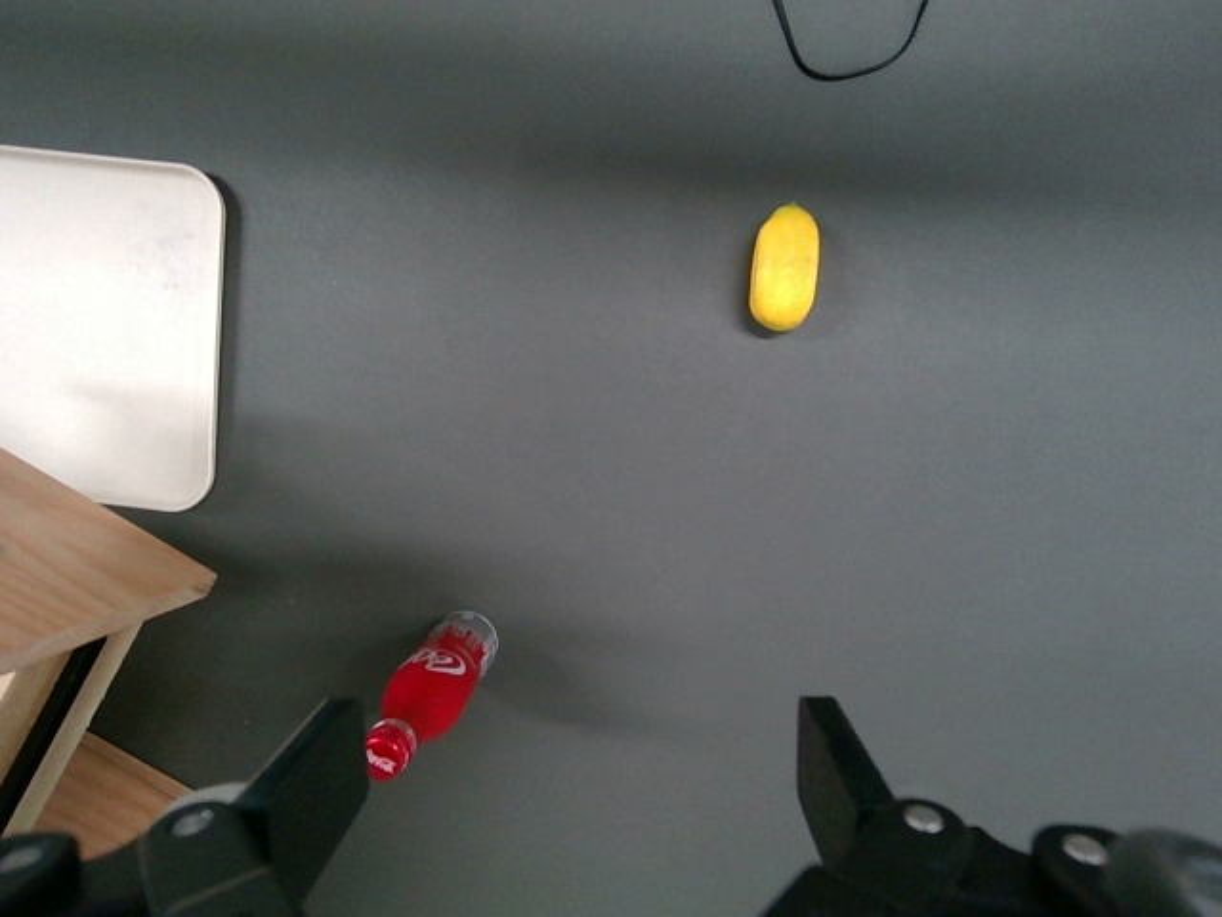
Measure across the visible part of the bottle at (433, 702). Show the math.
Physical span ≈ 5.2 cm
Edge pixels: (397, 670), (455, 722)
Apparent span = √((455 − 397)² + (722 − 670)²) = 78 px
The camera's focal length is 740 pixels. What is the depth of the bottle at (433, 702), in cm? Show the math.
Distance = focal length × physical span / apparent span = 740 × 5.2 / 78 = 49.3 cm
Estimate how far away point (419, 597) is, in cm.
59.7
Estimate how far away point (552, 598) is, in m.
0.594
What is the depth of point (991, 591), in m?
0.583
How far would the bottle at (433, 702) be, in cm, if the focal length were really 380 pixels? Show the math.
Distance = focal length × physical span / apparent span = 380 × 5.2 / 78 = 25.3 cm
